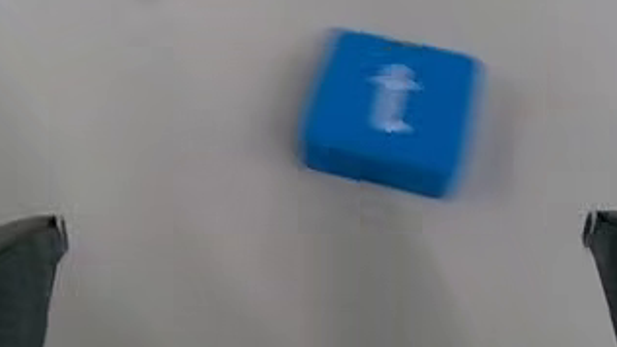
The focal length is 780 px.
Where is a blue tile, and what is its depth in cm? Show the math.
Location: (390, 110)
Edge pixels: (312, 95), (470, 130)
Size in pixels = √((470 − 312)² + (130 − 95)²) = 162 px
True size ≈ 3.1 cm
Depth = focal length × true size ÷ size in pixels = 780 × 3.1 ÷ 162 = 14.9 cm
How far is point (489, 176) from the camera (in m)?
0.153
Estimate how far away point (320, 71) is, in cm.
15.6
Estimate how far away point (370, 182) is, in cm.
15.1
